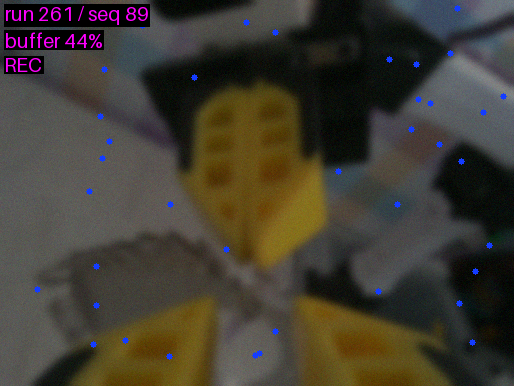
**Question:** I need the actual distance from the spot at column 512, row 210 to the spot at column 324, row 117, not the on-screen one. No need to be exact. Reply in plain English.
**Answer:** ~32 cm

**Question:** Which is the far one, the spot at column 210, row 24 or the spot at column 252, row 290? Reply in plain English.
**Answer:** The spot at column 210, row 24, I'd say.

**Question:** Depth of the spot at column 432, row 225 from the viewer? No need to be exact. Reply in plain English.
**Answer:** It's 42 cm away.

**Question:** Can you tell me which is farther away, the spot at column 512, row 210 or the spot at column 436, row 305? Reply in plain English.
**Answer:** The spot at column 436, row 305 is further.

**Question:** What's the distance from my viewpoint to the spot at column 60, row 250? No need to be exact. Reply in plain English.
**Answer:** Approximately 44 cm.

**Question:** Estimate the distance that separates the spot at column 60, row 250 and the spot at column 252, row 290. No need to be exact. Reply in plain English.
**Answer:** Best guess: 43 cm.

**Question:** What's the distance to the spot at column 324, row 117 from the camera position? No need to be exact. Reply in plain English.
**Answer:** 15 cm or so.

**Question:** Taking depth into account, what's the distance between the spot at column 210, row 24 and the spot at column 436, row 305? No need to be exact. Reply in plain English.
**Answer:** Somewhere around 96 cm.

